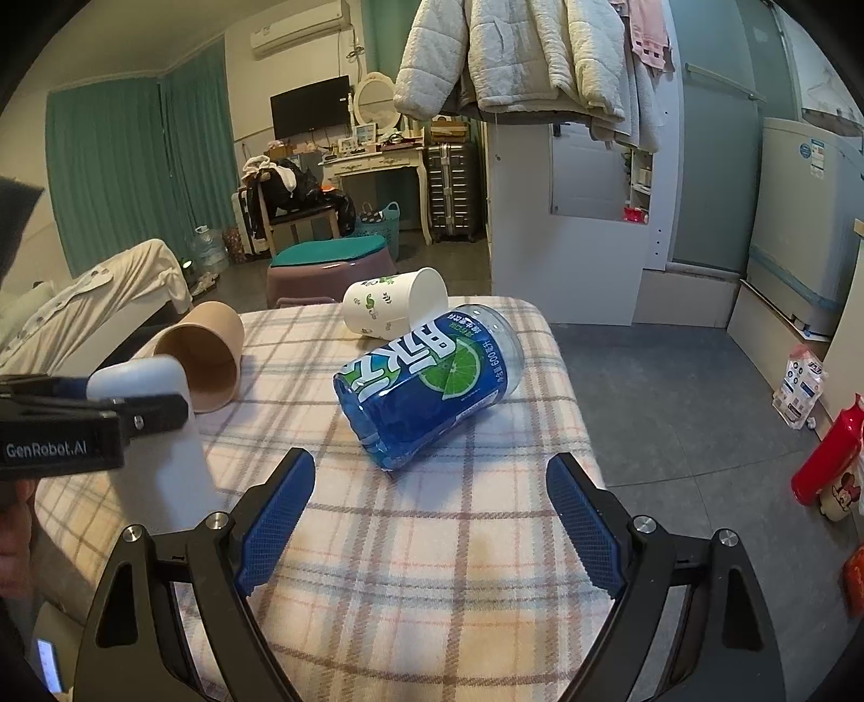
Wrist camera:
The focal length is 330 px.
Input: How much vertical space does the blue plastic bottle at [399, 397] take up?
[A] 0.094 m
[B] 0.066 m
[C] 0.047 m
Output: [B]
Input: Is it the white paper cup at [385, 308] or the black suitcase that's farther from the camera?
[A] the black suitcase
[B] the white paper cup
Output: [A]
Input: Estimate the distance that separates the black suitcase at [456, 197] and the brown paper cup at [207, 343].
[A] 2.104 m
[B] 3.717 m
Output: [A]
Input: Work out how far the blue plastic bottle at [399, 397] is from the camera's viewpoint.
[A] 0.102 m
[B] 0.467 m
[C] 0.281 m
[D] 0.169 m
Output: [D]
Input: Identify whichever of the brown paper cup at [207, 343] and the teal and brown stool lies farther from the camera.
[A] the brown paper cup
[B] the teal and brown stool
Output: [B]
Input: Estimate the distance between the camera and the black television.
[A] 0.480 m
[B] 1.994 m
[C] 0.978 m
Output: [B]
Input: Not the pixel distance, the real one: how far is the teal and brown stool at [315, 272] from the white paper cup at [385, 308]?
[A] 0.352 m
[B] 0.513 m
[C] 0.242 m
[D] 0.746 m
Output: [B]
